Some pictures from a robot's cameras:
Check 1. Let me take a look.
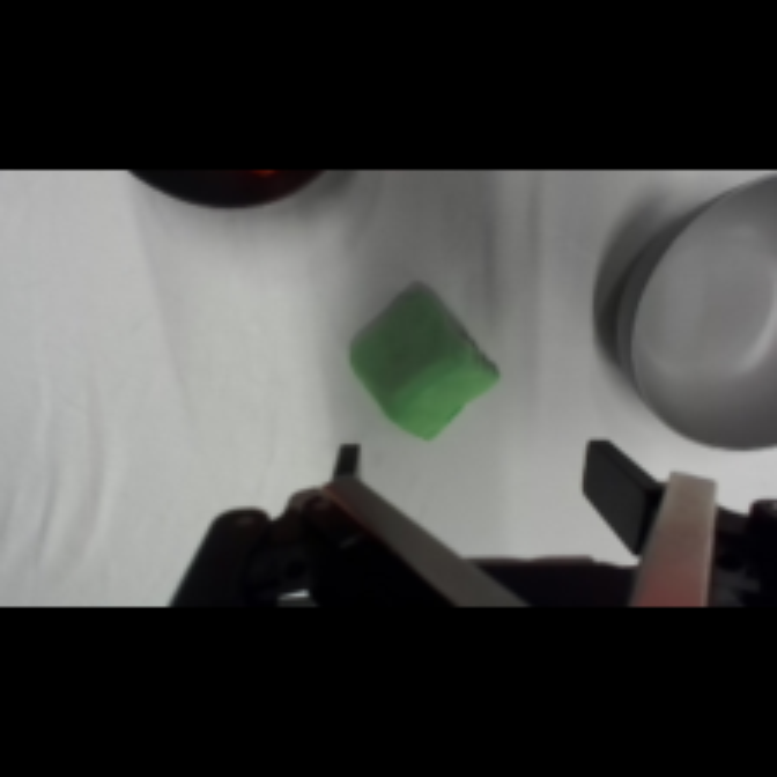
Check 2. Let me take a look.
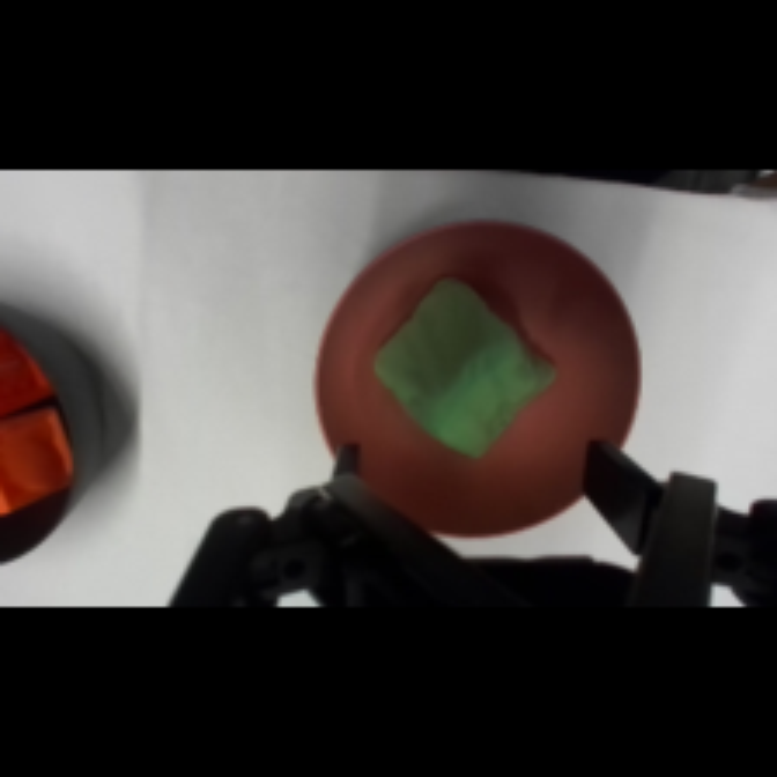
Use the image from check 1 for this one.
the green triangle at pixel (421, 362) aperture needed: 0.08 m
